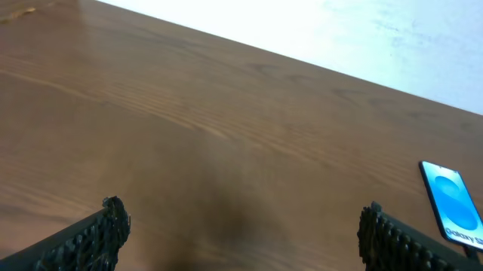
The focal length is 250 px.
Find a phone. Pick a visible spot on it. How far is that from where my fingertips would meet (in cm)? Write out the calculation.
Where the fingertips would meet: at (241, 222), depth ≈ 9.5 cm
Phone: at (453, 211), depth ≈ 39.1 cm
Ahead = object depth - fingertip depth = 39.1 - 9.5 = 29.6 cm
Right of the fingertips ≈ 33.9 cm
Down from the fingertips ≈ 8.8 cm
Total distance = √(ahead² + right² + down²) = √(29.6² + 33.9² + 8.8²) = 45.9 cm
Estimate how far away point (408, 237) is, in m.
0.07
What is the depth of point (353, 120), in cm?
52.3
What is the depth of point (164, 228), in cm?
28.7
